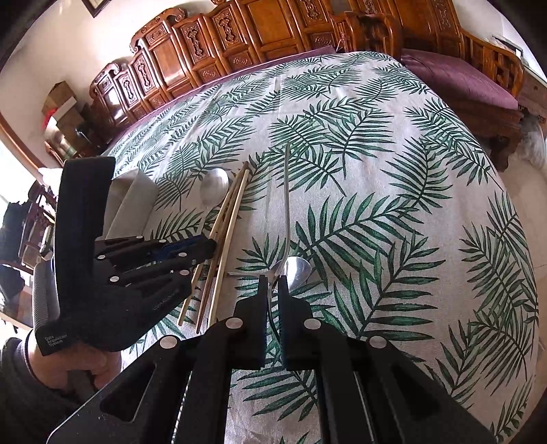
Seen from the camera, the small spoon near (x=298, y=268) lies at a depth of 15.9 cm.
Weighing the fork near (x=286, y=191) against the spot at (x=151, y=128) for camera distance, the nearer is the fork near (x=286, y=191).
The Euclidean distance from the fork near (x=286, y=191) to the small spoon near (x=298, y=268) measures 9.0 cm.
